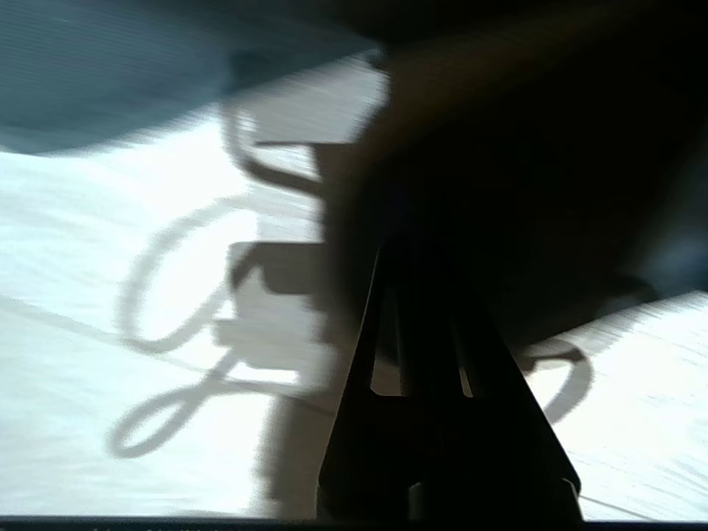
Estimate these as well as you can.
Okay, the spot at 322,138 versus the spot at 528,324: which one's closer to the camera?
spot at 322,138

Does the spot at 627,268 lie beyond 30 centimetres of the camera?
No.

What's the range from the camera to the spot at 174,214 (centimeters)?
15.7

I wonder if the spot at 605,46 is further away from the camera than the spot at 600,286.
No.

I need to know: is the spot at 352,40 over 30 centimetres from the camera?
No.

